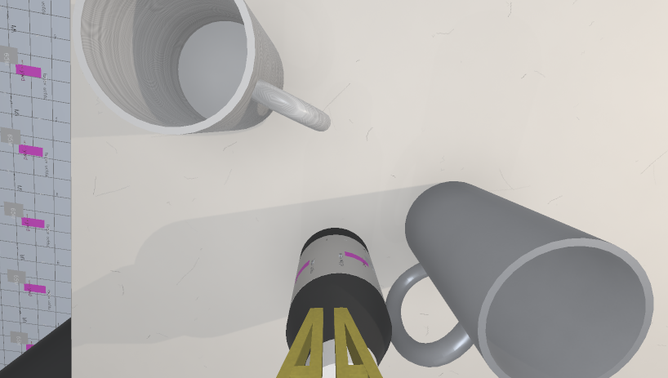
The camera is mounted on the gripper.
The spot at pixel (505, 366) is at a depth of 5.1 inches.
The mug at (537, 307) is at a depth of 6.5 inches.
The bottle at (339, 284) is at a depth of 5.8 inches.
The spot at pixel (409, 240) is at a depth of 8.5 inches.
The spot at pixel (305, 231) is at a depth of 8.9 inches.
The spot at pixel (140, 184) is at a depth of 8.5 inches.
